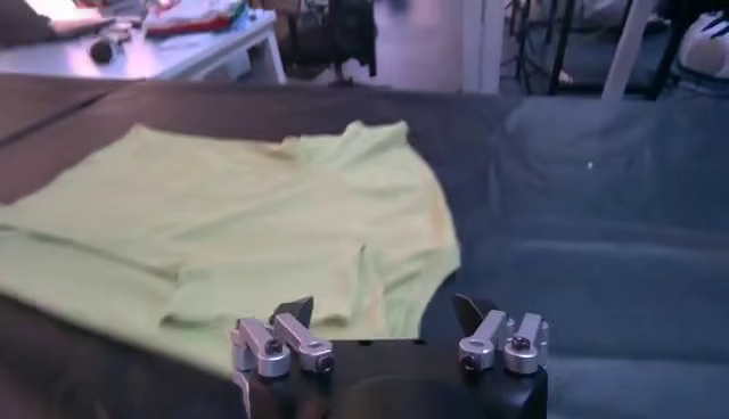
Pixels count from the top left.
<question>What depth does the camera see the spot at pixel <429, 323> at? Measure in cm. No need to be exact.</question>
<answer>about 31 centimeters</answer>
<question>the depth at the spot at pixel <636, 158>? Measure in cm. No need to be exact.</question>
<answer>about 44 centimeters</answer>
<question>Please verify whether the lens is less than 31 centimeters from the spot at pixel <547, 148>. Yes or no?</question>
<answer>no</answer>
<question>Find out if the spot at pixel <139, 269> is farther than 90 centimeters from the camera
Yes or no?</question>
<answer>no</answer>
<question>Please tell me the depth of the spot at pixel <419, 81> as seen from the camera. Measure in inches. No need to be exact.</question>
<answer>about 102 inches</answer>
